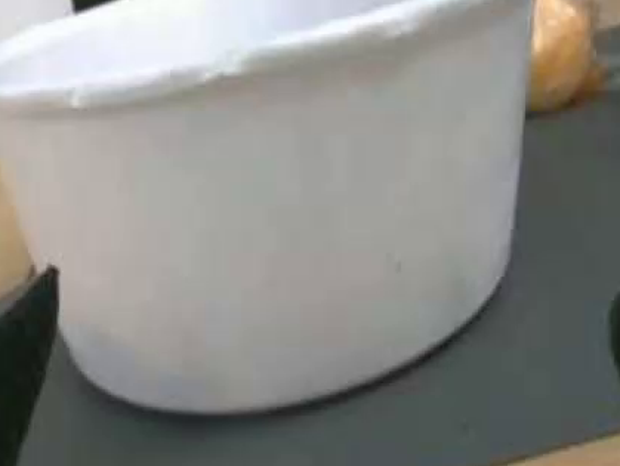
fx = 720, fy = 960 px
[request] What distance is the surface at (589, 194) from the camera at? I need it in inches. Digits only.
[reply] 13.5
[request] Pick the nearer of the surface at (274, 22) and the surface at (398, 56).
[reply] surface at (398, 56)
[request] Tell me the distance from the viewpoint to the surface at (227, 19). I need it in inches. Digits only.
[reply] 15.5
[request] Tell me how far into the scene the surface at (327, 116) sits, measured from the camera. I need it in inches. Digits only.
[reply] 7.9
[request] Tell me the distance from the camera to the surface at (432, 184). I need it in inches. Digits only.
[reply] 8.9
